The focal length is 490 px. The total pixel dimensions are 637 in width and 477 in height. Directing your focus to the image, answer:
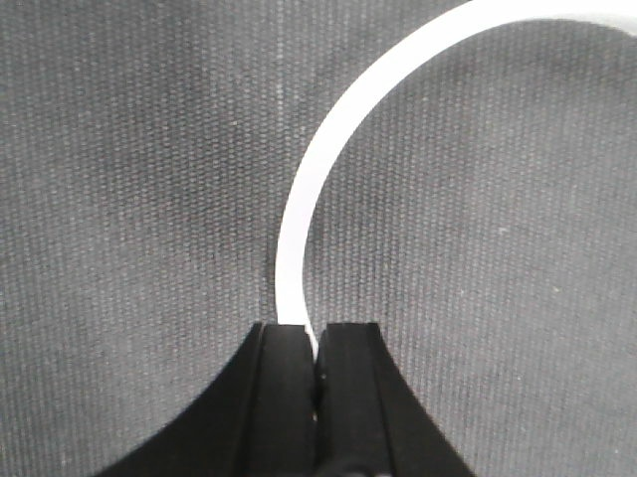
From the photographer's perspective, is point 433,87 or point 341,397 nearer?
point 341,397

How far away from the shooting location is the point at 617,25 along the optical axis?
14.0cm

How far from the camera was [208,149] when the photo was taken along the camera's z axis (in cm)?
14.7

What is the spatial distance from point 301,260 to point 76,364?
0.273 feet

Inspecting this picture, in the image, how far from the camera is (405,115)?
14.6 centimetres

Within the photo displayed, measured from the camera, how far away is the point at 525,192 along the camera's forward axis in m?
0.15

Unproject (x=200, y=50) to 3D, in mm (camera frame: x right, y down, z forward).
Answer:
(-30, -47, 140)

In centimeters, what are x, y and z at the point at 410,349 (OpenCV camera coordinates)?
(3.4, 4.4, 16.2)

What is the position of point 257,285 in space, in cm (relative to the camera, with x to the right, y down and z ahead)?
(-1.6, 2.2, 15.6)

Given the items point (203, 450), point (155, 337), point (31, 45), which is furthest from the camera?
point (155, 337)

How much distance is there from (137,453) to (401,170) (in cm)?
10.7

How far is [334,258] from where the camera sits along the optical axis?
0.508ft

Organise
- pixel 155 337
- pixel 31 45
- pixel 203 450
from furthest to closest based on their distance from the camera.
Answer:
pixel 155 337, pixel 31 45, pixel 203 450

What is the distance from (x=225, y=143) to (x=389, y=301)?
7.2cm

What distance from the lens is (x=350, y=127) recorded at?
0.13 meters

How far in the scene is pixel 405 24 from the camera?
139mm

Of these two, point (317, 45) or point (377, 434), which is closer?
point (377, 434)

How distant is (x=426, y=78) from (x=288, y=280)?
0.07m

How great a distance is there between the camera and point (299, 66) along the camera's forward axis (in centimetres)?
14.2

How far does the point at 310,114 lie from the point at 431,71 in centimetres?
3.7

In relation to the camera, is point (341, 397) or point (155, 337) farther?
point (155, 337)

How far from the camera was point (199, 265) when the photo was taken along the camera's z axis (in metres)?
0.15
